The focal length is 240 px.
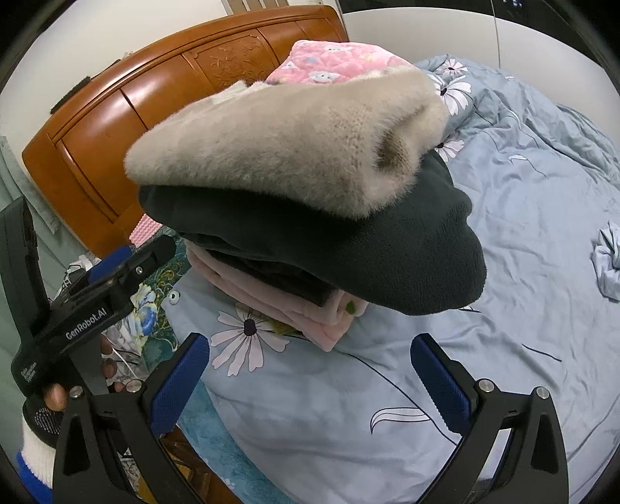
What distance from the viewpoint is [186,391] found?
0.263ft

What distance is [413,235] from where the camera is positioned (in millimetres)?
102

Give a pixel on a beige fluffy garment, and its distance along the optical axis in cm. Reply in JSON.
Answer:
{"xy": [279, 143], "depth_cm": 8.9}

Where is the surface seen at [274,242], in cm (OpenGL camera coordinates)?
(-2.0, 1.3, -13.6)

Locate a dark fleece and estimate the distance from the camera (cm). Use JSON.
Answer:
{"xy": [388, 248], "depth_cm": 10.5}

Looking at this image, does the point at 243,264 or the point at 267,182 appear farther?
the point at 243,264

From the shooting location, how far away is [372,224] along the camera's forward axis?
0.355 ft

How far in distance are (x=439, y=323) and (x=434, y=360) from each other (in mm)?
233

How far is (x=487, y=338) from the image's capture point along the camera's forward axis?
0.24 m

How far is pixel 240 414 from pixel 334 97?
35.4 centimetres

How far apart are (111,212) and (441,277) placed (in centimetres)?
90.9

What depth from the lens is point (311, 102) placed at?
83 mm

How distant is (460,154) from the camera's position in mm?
375

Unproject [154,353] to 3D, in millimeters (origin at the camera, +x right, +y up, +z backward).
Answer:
(-319, -184, -393)

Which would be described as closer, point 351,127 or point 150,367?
point 351,127

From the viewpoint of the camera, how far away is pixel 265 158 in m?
0.10

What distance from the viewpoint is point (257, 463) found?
226 mm

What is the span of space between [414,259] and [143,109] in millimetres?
895

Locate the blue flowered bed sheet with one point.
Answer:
(522, 240)
